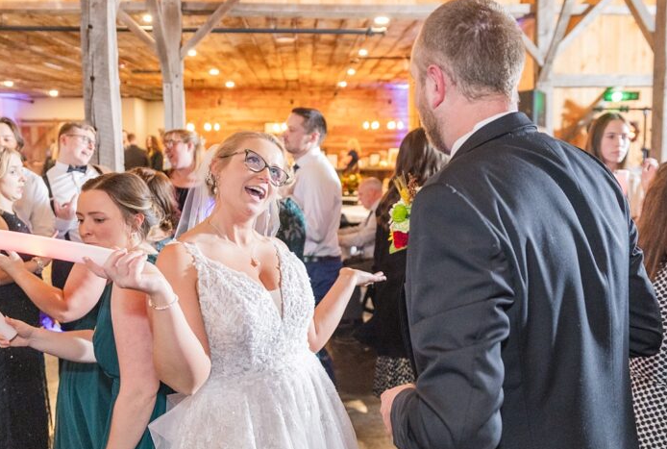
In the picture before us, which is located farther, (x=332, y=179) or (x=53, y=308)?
(x=332, y=179)

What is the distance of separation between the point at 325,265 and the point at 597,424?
3.01 meters

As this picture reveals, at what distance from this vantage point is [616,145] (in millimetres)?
3793

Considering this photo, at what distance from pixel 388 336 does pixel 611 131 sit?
6.59ft

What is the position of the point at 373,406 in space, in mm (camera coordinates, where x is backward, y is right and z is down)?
(-4126, 257, 1156)

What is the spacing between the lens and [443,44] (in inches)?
44.5

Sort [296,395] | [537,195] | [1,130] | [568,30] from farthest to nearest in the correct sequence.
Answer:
[568,30]
[1,130]
[296,395]
[537,195]

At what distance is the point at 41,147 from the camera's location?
18068mm

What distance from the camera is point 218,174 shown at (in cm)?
189

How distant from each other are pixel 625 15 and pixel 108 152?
673 centimetres

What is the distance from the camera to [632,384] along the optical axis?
2006 millimetres

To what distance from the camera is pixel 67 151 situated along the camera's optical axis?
391 centimetres

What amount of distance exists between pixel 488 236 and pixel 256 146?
1.01 m

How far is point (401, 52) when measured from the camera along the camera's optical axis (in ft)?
34.5

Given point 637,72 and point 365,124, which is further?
point 365,124

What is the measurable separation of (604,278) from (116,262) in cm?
91

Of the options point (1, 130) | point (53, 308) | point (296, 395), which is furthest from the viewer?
point (1, 130)

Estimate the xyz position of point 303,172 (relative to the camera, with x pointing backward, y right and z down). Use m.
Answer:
(-4.09, -0.19, -0.33)

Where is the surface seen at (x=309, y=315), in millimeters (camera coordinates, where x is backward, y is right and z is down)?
(-1916, -68, 269)

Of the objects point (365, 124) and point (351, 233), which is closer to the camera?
point (351, 233)

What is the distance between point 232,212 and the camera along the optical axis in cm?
184

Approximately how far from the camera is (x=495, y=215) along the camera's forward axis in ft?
3.24

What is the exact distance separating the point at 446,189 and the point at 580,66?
25.7 ft
